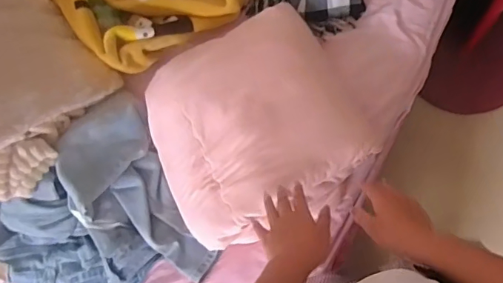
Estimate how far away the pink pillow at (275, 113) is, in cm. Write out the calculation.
Endpoints: (234, 28), (337, 229)
Physical size ≈ 41.8 cm
Size in pixels = sqrt((337 - 234)^2 + (229 - 28)^2) = 226 px
Focal length ≈ 460 px
Distance = focal length * physical size / size in pixels = 460 * 41.8 / 226 = 85.1 cm
